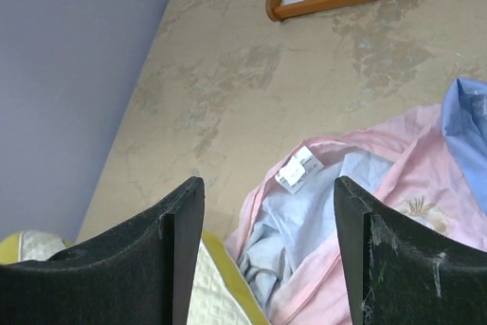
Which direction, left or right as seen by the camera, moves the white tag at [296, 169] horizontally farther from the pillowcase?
left
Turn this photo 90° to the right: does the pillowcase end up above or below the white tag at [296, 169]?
below
